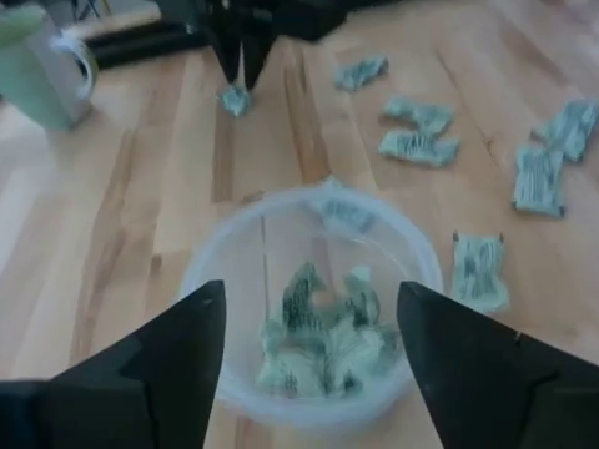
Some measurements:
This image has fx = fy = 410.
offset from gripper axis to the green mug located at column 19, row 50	0.250 metres to the left, 0.085 metres up
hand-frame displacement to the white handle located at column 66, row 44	0.221 metres to the left, 0.093 metres up, 0.342 metres forward
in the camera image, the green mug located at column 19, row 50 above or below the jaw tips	above
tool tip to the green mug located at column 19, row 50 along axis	0.308 metres
